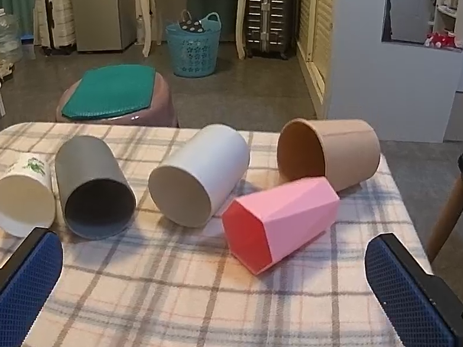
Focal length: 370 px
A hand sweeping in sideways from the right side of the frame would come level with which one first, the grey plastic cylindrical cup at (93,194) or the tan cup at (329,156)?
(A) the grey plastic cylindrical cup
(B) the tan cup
(B)
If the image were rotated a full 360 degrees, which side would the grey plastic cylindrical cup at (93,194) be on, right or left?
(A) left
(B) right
(A)
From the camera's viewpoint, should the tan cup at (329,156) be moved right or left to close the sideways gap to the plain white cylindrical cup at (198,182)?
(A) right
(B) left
(B)
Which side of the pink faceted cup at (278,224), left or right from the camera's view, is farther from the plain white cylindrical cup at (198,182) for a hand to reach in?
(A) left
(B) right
(B)
